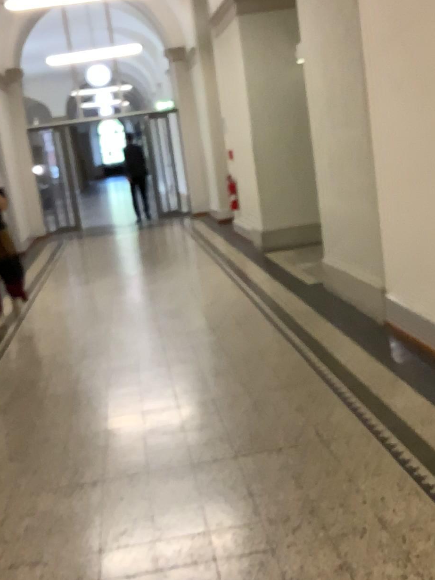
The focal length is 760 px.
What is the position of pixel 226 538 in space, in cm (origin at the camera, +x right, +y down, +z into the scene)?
(3, 89, 275)

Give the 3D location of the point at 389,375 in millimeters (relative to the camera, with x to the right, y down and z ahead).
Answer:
(944, 472, 4220)

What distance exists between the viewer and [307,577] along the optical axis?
245cm

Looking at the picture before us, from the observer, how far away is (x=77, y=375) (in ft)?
16.3

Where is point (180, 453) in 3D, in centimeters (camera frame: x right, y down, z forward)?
(-17, 76, 354)

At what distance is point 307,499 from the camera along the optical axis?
2.96 metres

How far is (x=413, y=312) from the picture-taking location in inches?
186

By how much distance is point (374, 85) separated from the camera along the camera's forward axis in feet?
15.6

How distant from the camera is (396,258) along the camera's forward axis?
15.8 feet

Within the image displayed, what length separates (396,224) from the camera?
186 inches

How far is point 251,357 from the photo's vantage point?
192 inches

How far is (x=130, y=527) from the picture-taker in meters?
2.91

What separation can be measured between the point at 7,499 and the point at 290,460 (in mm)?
1238
